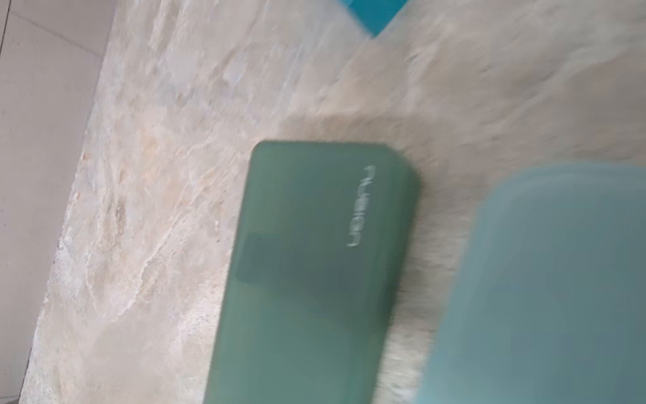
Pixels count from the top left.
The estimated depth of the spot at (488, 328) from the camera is 156 millimetres.
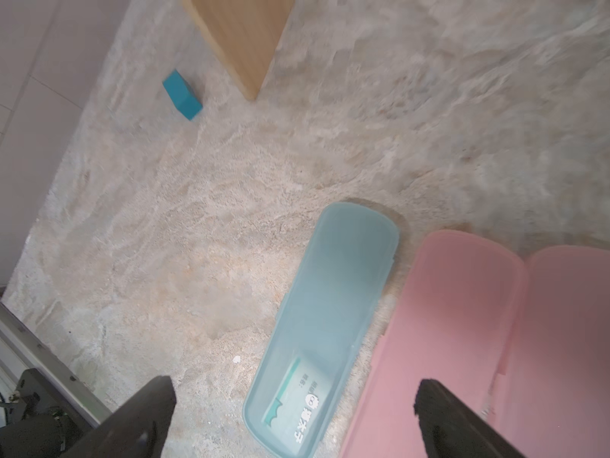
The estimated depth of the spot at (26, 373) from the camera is 326 millimetres.
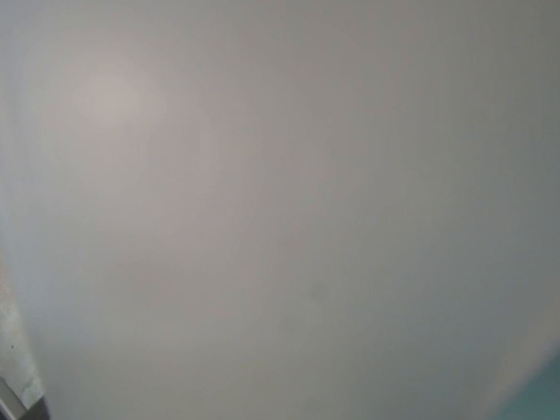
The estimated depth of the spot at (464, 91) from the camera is 119 millimetres.
